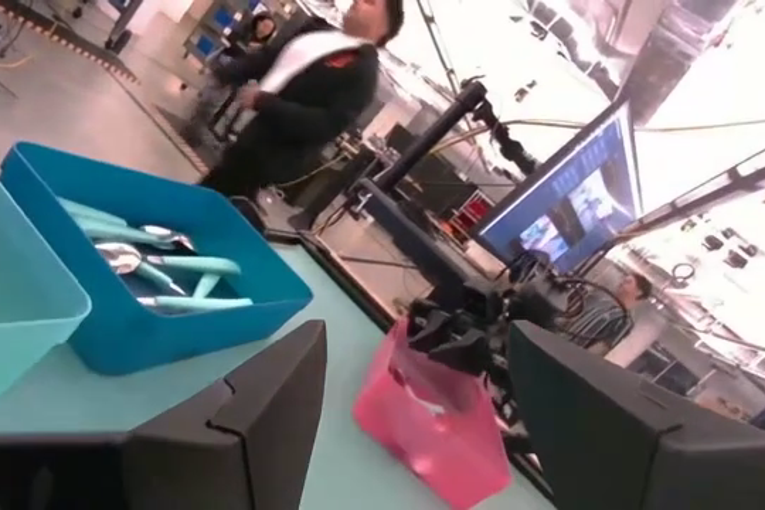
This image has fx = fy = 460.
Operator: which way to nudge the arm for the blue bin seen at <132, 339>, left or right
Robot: left
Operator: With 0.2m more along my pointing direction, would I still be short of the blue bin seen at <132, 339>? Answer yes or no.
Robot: no
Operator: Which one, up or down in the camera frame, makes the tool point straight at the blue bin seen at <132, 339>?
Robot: down
